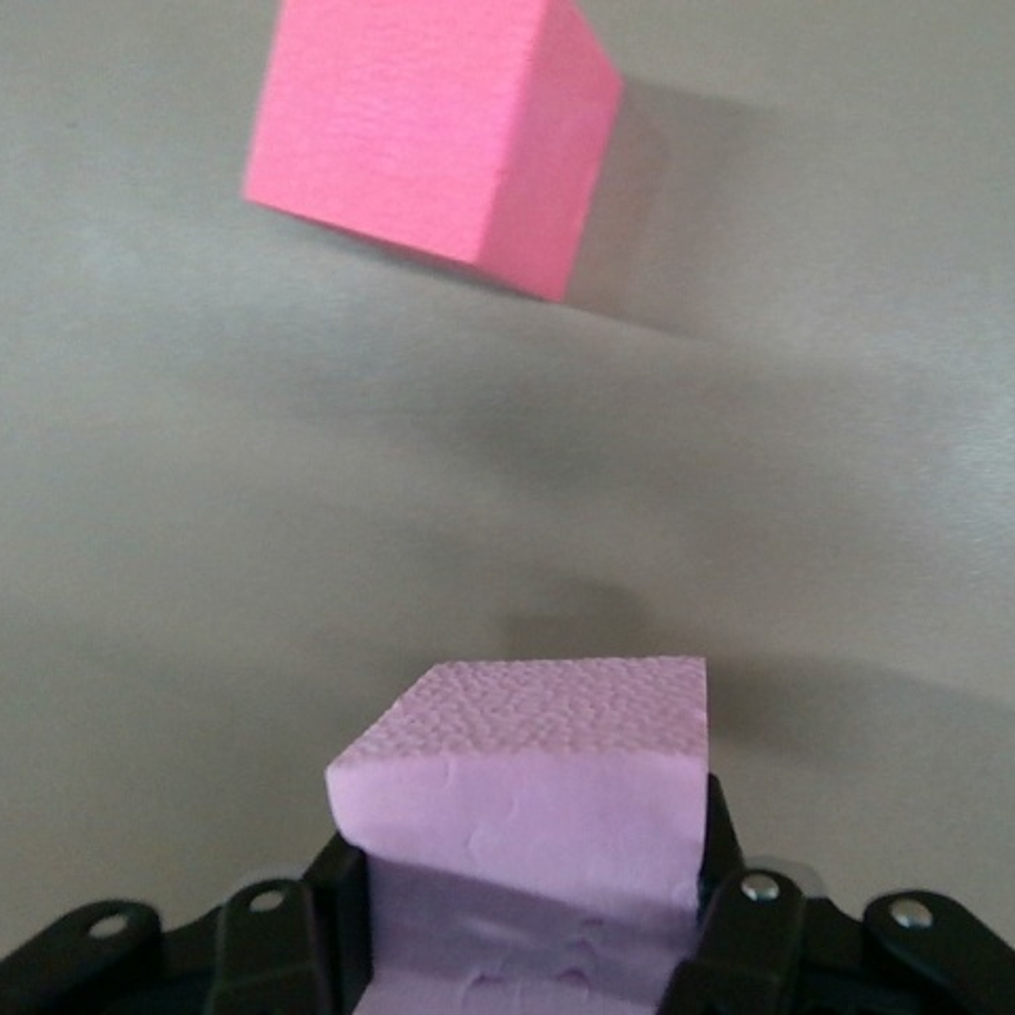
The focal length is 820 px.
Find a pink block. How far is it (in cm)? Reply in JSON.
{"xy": [436, 127], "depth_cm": 16.8}
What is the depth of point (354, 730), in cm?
25.5
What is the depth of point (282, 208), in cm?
17.9
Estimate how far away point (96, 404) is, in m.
0.27
